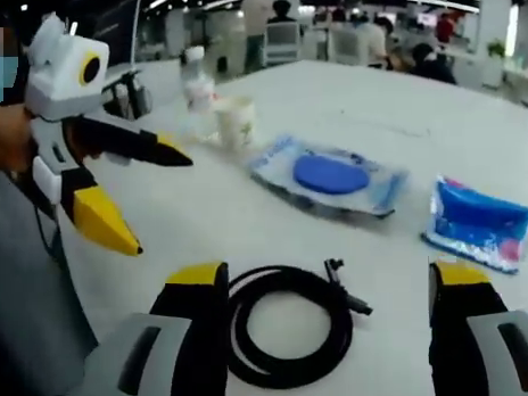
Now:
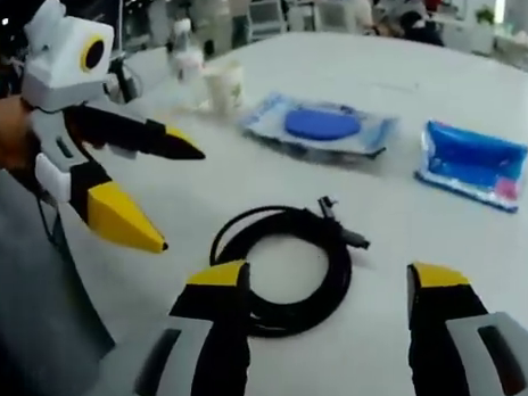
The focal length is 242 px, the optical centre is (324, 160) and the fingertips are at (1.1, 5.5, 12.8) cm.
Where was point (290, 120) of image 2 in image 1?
[300, 167]
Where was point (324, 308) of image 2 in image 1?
[325, 366]
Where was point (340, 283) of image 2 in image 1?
[341, 343]
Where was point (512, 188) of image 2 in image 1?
[516, 249]
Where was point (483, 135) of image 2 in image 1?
[491, 198]
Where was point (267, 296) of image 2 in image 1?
[269, 350]
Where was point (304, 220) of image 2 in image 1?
[308, 280]
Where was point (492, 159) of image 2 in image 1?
[497, 220]
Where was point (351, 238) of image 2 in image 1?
[354, 303]
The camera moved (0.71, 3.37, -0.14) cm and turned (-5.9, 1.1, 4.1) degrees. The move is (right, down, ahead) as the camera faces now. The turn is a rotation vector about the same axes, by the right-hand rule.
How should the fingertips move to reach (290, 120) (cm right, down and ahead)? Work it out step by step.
Same point in image 1: (300, 167)
Lens distortion: small
With the camera's turn undone = (300, 167) rotated by (5.9, -1.1, -4.1) degrees = (295, 144)
Disparity in y = 144 − 120 = 24 px
Pixels from centre = 144 − 160 = -16 px
Depth = (focal length × move down − pixels from centre × move ahead) / disparity = (242 × 3.37 − (-16) × (-0.14)) / 24 = (815.54 − 2.24) / 24 = 813.3 / 24 = 33.9 cm
Right of the camera ≈ -4.8 cm
Down from the camera ≈ -5.8 cm
From the fingertips = (right, down, depth) − fingertips = (-4.8, -5.8, 33.9) − (1.1, 5.5, 12.8) = (-5.9, -11.3, 21.1) cm
Between the fingers? no
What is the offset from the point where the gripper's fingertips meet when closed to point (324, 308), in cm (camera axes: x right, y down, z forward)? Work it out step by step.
Same point in image 1: (325, 366)
Lens distortion: too large to triangulate
Depth ≈ 13.9 cm
Right of the camera ≈ 0.0 cm
Down from the camera ≈ 9.9 cm
From the fingertips = (right, down, depth) − fingertips = (0.0, 9.9, 13.9) − (1.1, 5.5, 12.8) = (-1.1, 4.4, 1.1) cm
Between the fingers? no
